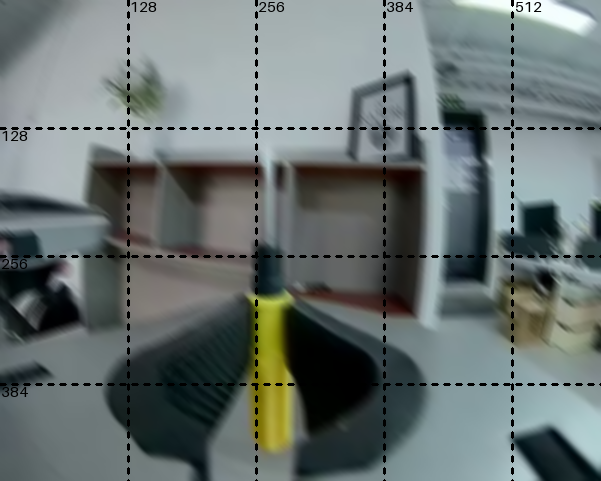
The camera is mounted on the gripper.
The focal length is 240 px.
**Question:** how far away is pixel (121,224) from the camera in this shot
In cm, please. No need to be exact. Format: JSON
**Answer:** {"value_cm": 78}

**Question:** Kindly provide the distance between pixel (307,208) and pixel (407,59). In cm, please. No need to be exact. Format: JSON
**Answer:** {"value_cm": 56}

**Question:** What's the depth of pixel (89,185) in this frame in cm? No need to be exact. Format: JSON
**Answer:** {"value_cm": 61}

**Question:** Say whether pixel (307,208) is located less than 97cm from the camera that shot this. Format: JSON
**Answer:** {"value": true}

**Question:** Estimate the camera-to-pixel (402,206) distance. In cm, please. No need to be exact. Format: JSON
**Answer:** {"value_cm": 60}

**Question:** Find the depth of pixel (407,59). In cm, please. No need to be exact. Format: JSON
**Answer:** {"value_cm": 57}

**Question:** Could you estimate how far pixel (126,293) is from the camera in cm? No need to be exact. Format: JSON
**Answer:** {"value_cm": 81}

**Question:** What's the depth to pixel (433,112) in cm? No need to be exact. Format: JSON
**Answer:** {"value_cm": 58}

